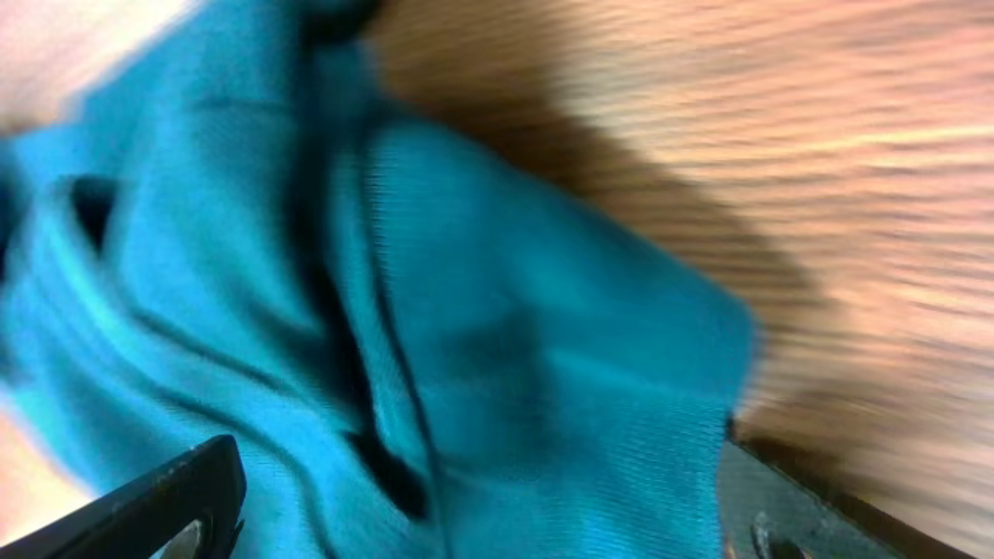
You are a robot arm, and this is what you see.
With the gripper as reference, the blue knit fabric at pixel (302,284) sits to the left.
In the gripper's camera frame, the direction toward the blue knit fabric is up.
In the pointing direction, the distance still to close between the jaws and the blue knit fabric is 0.6 inches.
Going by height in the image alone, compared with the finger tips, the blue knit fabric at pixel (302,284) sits higher.
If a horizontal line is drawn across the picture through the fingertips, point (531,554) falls below it.
